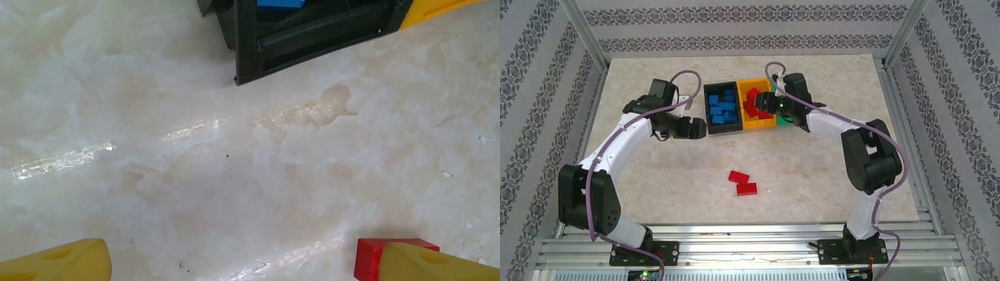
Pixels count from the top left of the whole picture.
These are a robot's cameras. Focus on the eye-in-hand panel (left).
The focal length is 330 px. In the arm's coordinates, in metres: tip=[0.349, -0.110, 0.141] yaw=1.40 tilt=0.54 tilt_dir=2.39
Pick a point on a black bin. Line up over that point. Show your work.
Black bin: pixel (314, 38)
Where the gripper would land: (184, 189)
Offset right in the image ≈ 0.071 m
Offset up in the image ≈ 0.093 m
Image right, in the arm's axes = (cos(yaw), sin(yaw)) = (cos(1.40), sin(1.40)) = (0.170, 0.985)
Image up, in the arm's axes = (-sin(yaw), cos(yaw)) = (-0.985, 0.170)
Move = offset right × image right + offset up × image up = 0.071 × (0.170, 0.985) + 0.093 × (-0.985, 0.170) = (-0.080, 0.086) m
Goal = tip + move = (0.349, -0.110) + (-0.080, 0.086) = (0.269, -0.024) m
Length of the move = √((-0.080)² + 0.086²) = 0.117 m
Lined up already (within 0.02 m)? 0.117 ≥ 0.02, so no
